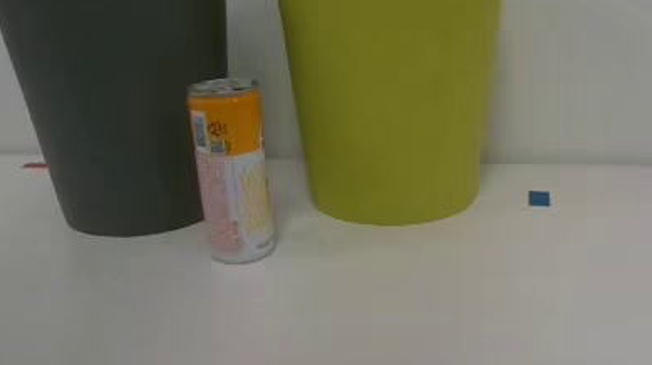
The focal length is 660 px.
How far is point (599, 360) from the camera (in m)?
0.38
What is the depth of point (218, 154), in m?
0.47
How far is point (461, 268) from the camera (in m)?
0.49
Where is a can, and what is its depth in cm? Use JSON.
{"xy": [227, 128], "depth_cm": 46.4}
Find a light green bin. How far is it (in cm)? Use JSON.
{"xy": [391, 71], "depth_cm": 49.8}
